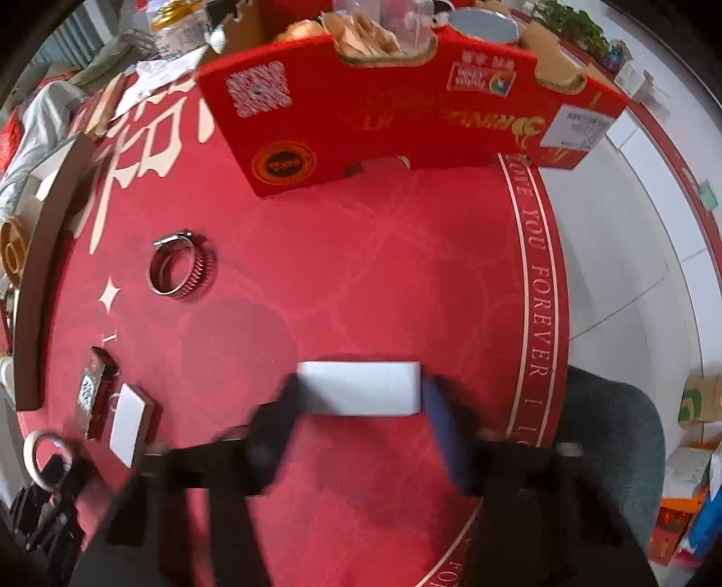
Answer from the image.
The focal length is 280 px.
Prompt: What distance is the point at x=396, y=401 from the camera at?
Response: 4.5 in or so.

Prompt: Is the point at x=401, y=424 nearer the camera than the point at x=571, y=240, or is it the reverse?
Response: The point at x=401, y=424, it seems.

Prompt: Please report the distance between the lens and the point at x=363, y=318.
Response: About 5.1 in from the camera.

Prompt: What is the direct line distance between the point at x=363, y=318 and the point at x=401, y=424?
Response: Looks like 2.0 in.

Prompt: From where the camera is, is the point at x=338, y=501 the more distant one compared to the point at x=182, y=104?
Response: No

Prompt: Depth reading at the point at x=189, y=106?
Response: Depth: 6.9 in.

